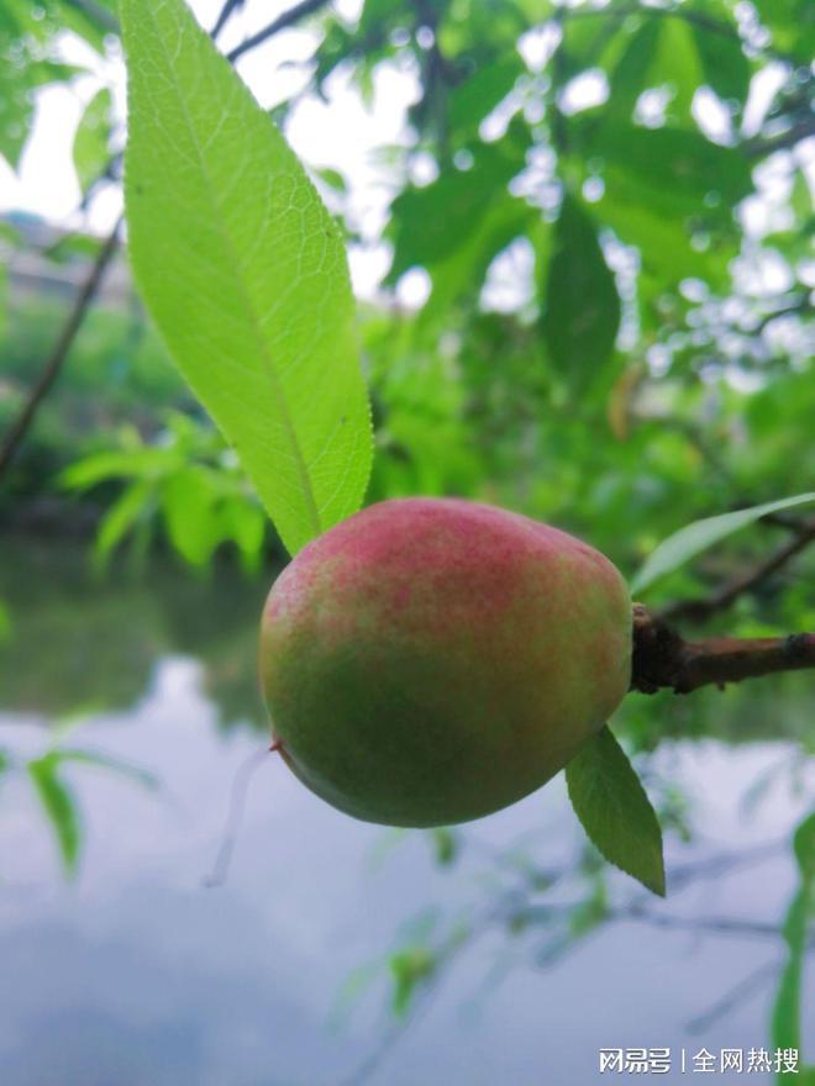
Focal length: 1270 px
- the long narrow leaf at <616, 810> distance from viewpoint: 6.5 inches.
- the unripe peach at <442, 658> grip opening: 1.5 inches.
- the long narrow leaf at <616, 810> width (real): 0.4 inches.
